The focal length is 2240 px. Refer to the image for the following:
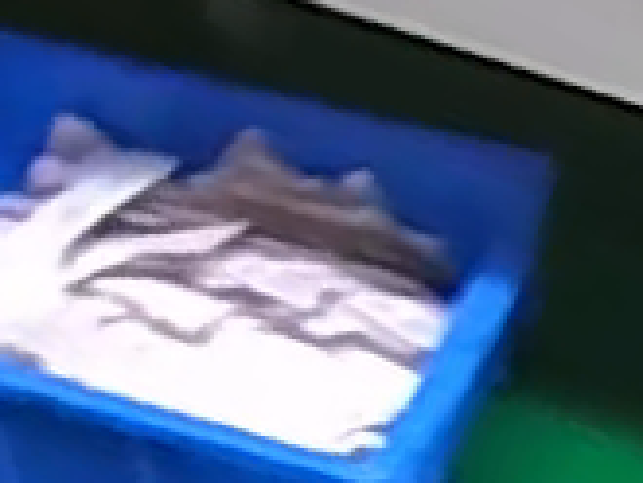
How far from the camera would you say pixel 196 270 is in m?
0.645

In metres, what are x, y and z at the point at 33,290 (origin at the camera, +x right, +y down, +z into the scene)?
(-0.084, 0.014, 0.666)

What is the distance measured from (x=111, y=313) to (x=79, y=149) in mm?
71

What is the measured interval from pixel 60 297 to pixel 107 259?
0.82 inches

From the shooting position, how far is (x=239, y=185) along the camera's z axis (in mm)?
684

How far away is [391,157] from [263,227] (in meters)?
0.044

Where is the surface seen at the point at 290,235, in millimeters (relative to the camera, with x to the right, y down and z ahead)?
(-9, -2, 677)

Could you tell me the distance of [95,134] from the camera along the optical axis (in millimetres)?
711

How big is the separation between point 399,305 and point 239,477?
0.248 feet

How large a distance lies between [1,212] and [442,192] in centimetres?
14.0

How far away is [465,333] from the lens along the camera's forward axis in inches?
23.82

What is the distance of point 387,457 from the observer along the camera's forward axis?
592mm

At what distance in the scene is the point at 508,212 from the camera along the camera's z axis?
65.7cm

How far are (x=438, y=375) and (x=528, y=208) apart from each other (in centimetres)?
7.8

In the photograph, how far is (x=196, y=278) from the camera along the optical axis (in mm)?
643

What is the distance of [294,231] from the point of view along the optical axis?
67.8 centimetres

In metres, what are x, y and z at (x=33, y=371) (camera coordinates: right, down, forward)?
(-0.078, 0.036, 0.621)

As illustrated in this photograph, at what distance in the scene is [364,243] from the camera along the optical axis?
67.4 centimetres
